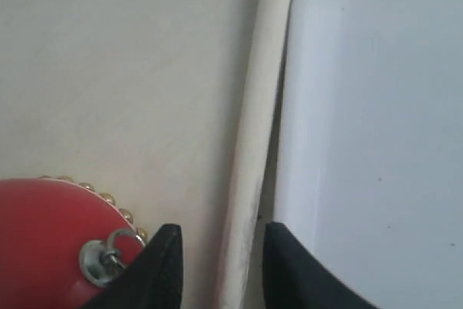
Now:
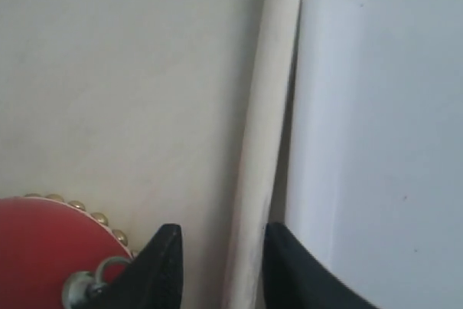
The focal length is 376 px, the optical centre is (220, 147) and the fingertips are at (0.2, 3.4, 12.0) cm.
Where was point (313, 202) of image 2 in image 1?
[299, 192]
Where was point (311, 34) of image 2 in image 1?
[299, 35]
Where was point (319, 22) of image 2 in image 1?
[306, 23]
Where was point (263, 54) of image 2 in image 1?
[257, 53]
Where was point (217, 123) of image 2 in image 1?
[214, 115]
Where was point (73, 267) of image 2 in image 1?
[86, 237]
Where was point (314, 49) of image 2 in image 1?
[301, 48]
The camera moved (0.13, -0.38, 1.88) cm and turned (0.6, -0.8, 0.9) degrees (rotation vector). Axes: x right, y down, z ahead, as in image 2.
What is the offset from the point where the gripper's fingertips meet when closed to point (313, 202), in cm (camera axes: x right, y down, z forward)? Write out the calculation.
Match in image 1: (299, 192)
Lens distortion: small
With the camera's turn undone = (299, 192) rotated by (-0.6, 0.8, -0.9) degrees = (305, 195)
Parallax in x = 305 − 313 = -8 px, too small to triangulate
Estimated depth ≈ 14.1 cm
Right of the camera = (x − centre x) × depth / focal length = (313 − 220) × 14.1 / 376 = 3.5 cm
Down from the camera = (y − centre y) × depth / focal length = (202 − 147) × 14.1 / 376 = 2.1 cm
From the fingertips = (right, down, depth) − fingertips = (3.5, 2.1, 14.1) − (0.2, 3.4, 12.0) = (3.3, -1.3, 2.1) cm
Between the fingers? no
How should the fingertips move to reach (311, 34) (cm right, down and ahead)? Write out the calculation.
Match in image 1: (299, 35)
Lens distortion: small
With the camera's turn undone = (299, 35) rotated by (-0.6, 0.8, -0.9) degrees = (303, 38)
Parallax in x = 303 − 311 = -8 px, too small to triangulate
Estimated depth ≈ 12.7 cm
Right of the camera = (x − centre x) × depth / focal length = (311 − 220) × 12.7 / 376 = 3.1 cm
Down from the camera = (y − centre y) × depth / focal length = (34 − 147) × 12.7 / 376 = -3.8 cm
From the fingertips = (right, down, depth) − fingertips = (3.1, -3.8, 12.7) − (0.2, 3.4, 12.0) = (2.9, -7.2, 0.7) cm
Between the fingers? no
